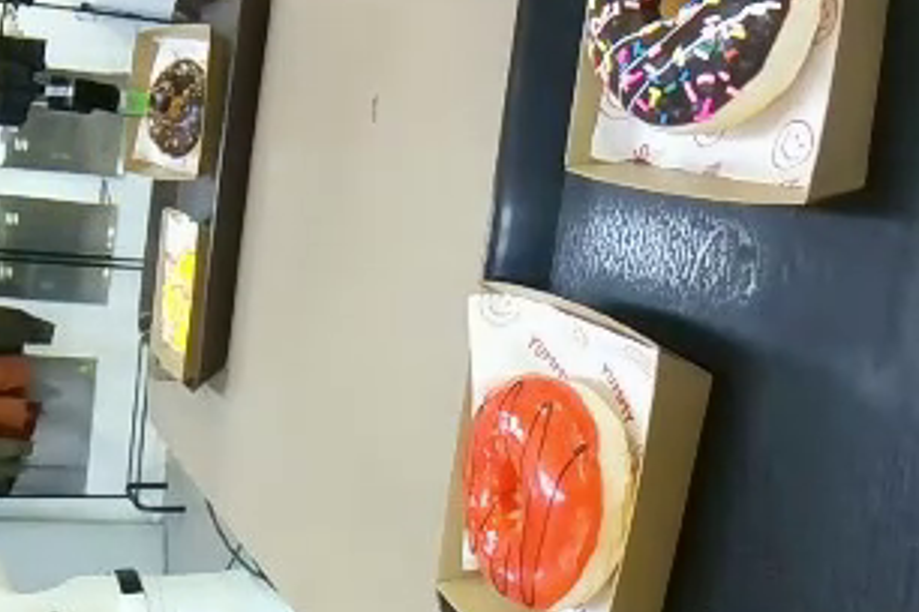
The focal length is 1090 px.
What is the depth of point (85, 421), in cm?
442.1
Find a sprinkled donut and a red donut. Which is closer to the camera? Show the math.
Sprinkled donut: at (698, 67), depth ≈ 33.2 cm
Red donut: at (545, 472), depth ≈ 41.8 cm
Compare the depths: 33.2 < 41.8
Closer to the camera: sprinkled donut
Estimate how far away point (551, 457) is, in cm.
41.4
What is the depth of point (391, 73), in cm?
66.0
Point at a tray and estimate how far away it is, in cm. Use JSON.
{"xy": [878, 331], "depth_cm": 30.5}
